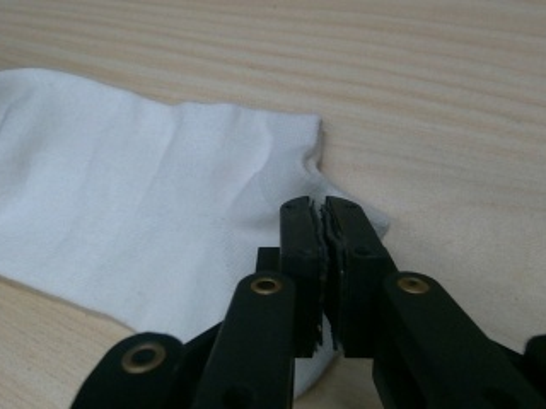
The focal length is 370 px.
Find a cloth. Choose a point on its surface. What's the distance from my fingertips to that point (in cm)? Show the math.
Where the fingertips would meet: at (313, 225), depth ~ 11.2 cm
Cloth: at (110, 200), depth ~ 12.3 cm
Ahead = object depth - fingertip depth = 12.3 - 11.2 = 1.1 cm
Right of the fingertips ~ -6.7 cm
Down from the fingertips ~ -0.8 cm
Total distance = sqrt(ahead**2 + right**2 + down**2) = sqrt(1.1**2 + (-6.7)**2 + (-0.8)**2) = 6.8 cm
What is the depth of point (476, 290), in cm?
10.3
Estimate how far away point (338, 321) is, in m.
0.077
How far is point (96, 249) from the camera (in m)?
0.122
